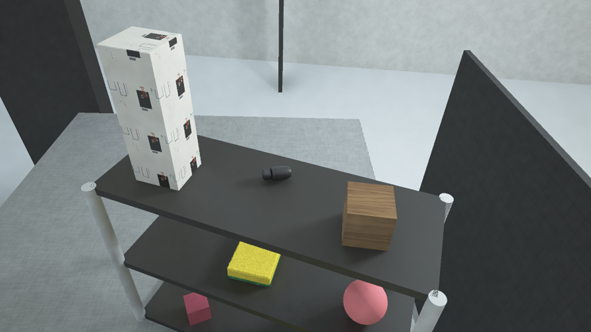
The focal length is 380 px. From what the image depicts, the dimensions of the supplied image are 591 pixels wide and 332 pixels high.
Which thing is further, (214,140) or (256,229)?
(214,140)

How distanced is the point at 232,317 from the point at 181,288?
0.135 m

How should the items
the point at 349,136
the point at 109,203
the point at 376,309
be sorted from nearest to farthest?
the point at 376,309 < the point at 109,203 < the point at 349,136

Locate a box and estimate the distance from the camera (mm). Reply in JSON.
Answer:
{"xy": [152, 103], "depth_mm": 473}

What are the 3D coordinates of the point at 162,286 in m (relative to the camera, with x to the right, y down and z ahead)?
(-0.287, 0.261, 0.826)

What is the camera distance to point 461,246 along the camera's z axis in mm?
1266

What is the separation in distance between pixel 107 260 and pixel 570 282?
1.008 m

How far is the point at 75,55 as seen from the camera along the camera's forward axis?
1289 mm

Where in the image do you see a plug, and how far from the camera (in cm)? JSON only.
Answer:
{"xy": [276, 173], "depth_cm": 57.2}

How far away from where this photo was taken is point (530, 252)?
0.914 m

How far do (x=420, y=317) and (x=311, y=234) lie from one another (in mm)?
165

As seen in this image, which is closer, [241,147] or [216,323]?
[241,147]

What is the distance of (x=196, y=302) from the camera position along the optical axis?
0.753m

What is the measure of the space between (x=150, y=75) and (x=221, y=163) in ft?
0.663

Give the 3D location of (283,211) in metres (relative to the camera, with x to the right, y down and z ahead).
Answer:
(-0.016, 0.063, 0.536)

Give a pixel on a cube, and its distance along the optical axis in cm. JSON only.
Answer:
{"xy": [369, 216], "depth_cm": 45.4}

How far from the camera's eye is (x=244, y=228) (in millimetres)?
509

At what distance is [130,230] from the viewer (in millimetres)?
965

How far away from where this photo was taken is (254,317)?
0.778 meters

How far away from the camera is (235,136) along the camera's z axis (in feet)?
4.284
